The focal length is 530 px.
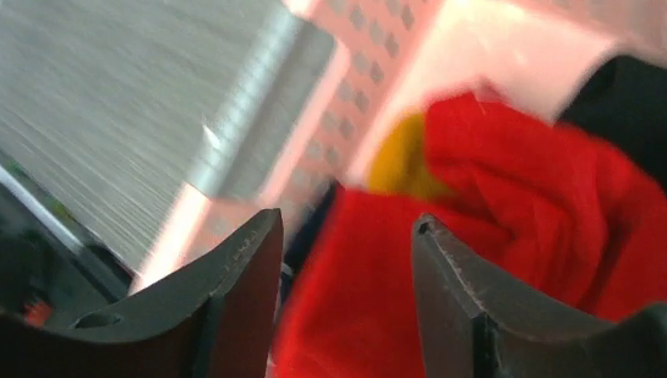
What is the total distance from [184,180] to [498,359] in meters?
0.29

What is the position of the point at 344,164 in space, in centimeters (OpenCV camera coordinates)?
(0.6, -1.2, 26.2)

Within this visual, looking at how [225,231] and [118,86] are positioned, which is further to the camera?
[118,86]

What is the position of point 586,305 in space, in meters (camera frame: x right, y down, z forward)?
(0.077, 0.035, 0.160)

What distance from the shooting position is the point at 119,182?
0.36m

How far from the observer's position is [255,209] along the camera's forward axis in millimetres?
234

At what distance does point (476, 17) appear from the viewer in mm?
242

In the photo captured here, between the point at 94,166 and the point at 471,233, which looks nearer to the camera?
the point at 471,233

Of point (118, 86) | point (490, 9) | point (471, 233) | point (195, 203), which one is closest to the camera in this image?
point (471, 233)

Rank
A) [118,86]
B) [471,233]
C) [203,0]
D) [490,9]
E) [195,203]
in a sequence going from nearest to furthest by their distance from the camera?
1. [471,233]
2. [195,203]
3. [490,9]
4. [203,0]
5. [118,86]

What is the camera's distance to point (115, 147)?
372 mm

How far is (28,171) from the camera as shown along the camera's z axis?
0.42 meters

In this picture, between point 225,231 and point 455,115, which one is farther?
point 225,231

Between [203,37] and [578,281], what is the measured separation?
27.2 cm

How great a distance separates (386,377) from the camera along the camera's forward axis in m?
0.18

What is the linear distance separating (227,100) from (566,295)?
0.23 meters

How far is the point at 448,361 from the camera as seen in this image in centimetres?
9.2

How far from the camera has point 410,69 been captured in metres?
0.26

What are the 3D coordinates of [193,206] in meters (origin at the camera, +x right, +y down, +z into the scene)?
(-0.055, 0.007, 0.212)

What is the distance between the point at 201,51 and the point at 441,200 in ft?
0.70

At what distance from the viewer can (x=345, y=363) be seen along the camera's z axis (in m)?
0.18

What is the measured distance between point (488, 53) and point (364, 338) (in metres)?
0.14

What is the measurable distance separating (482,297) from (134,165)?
12.53 inches
